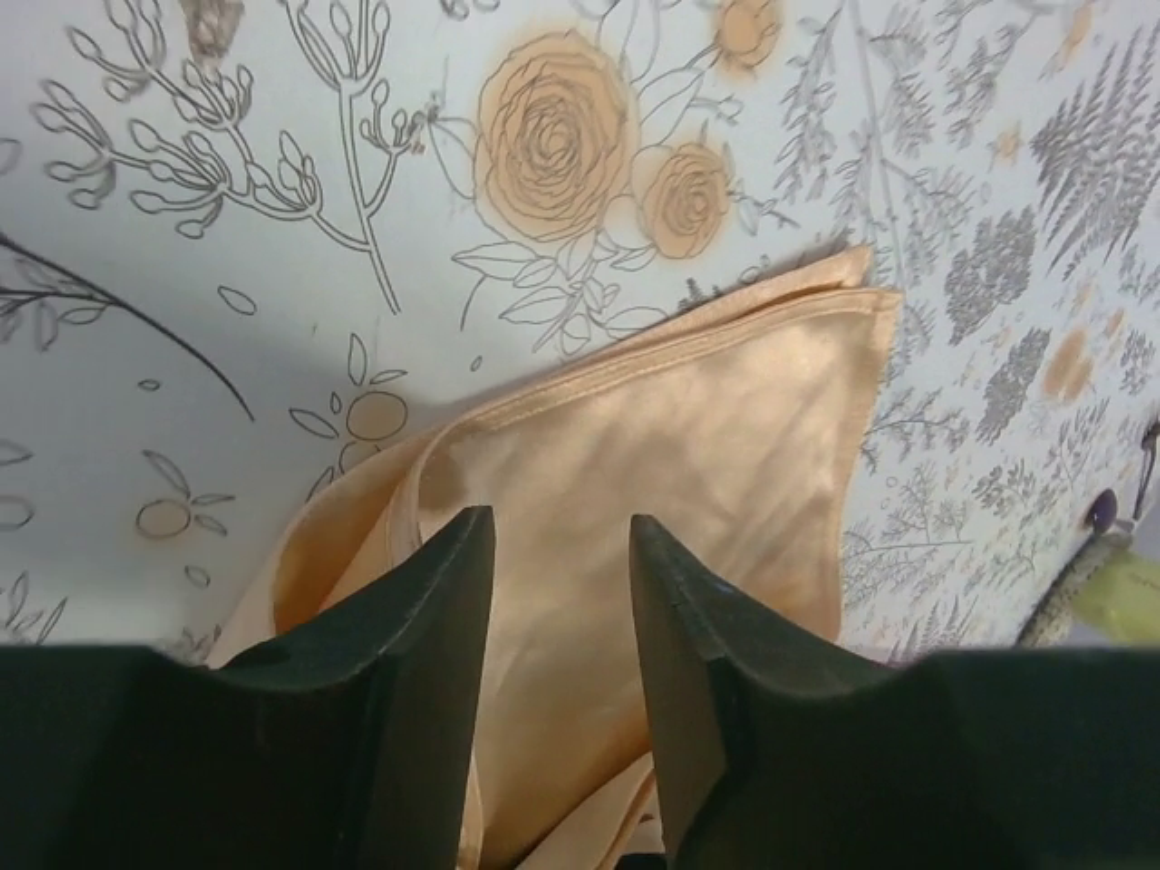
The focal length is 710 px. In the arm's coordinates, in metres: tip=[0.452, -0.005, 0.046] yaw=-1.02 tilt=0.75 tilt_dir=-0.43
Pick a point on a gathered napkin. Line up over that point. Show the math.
Gathered napkin: pixel (718, 425)
Where the gripper would land: (493, 477)
Gap right in the picture ≈ 0.075 m
Gap up in the picture ≈ -0.007 m, after correcting for the viewing angle (in raw pixels, the point is above the landing spot)
Picture right, in the arm's axes = (cos(yaw), sin(yaw)) = (cos(-1.02), sin(-1.02)) = (0.523, -0.852)
Picture up, in the arm's axes = (-sin(yaw), cos(yaw)) = (0.852, 0.523)
Move = gap right * picture right + gap up * picture up = 0.075 * (0.523, -0.852) + (-0.007) * (0.852, 0.523) = (0.033, -0.068) m
Target = tip + move = (0.452, -0.005) + (0.033, -0.068) = (0.485, -0.073) m
Length of the move = sqrt(0.033^2 + (-0.068)^2) = 0.076 m
Lined up before the move (within 0.02 m)? 0.076 >= 0.02, so no
